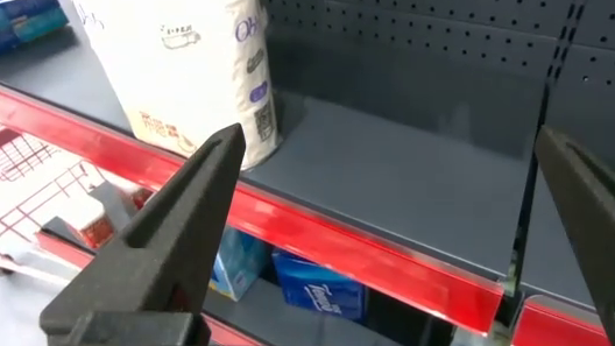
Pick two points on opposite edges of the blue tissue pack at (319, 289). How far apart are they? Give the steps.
Actual size ≈ 14.2 cm
Edges: (277, 273), (365, 307)
Size in the image = √((365 − 277)² + (307 − 273)²) = 94 px
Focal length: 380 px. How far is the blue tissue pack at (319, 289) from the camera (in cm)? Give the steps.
Depth = focal length × actual size / size in the image = 380 × 14.2 / 94 = 57.4 cm
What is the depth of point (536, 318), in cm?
26.7
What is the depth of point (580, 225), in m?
0.097
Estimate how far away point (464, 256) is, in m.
0.290
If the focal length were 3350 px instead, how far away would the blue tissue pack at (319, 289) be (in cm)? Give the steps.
Depth = focal length × actual size / size in the image = 3350 × 14.2 / 94 = 506.1 cm
